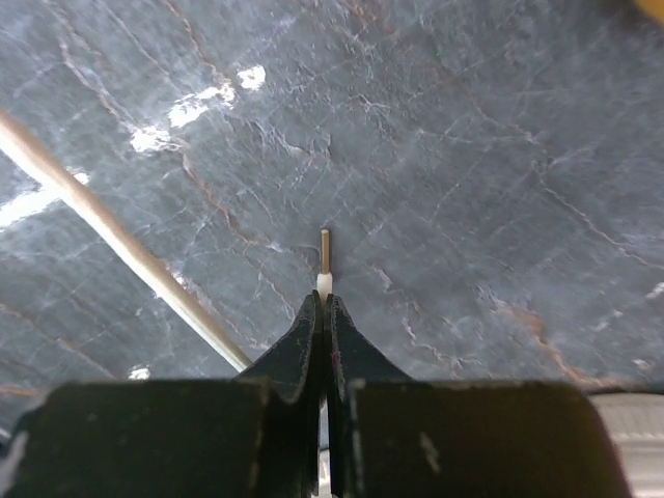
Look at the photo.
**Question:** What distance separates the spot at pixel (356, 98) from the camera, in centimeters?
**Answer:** About 11.6 centimeters.

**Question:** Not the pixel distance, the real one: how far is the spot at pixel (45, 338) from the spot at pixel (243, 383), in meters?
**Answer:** approx 0.187 meters

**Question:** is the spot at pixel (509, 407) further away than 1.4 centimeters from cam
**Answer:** yes

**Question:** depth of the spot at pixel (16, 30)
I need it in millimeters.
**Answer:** It's 106 millimeters away.

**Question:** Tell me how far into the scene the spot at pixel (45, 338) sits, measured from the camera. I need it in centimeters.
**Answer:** Depth: 17.7 centimeters.

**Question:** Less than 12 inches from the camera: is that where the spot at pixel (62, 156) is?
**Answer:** yes

